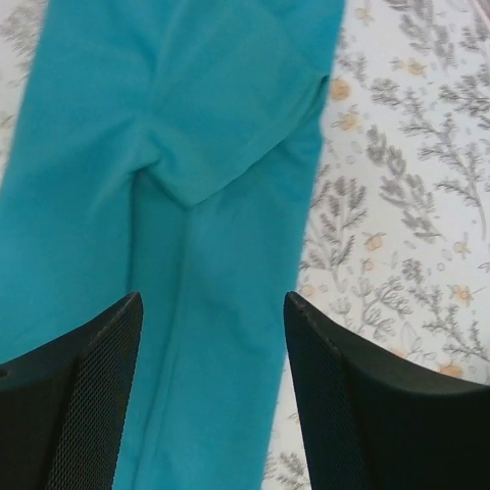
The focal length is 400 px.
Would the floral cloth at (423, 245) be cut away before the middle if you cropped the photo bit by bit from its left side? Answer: no
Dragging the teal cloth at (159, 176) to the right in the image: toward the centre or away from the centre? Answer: toward the centre
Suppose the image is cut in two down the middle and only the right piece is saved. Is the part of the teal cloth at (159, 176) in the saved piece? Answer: no
